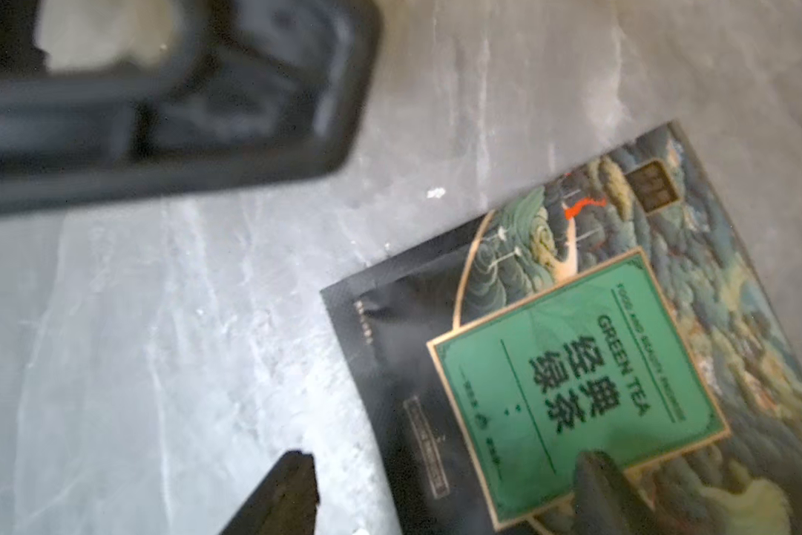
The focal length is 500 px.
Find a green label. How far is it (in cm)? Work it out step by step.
Location: (571, 374)
Edge pixels: (465, 431), (682, 342)
Size in pixels = sqrt((682 - 465)^2 + (431 - 342)^2) = 235 px
Real size ≈ 5.1 cm
Distance = focal length * real size / size in pixels = 500 * 5.1 / 235 = 10.9 cm
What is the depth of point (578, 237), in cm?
11.7
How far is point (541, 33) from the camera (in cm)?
12.7
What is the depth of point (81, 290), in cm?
14.3
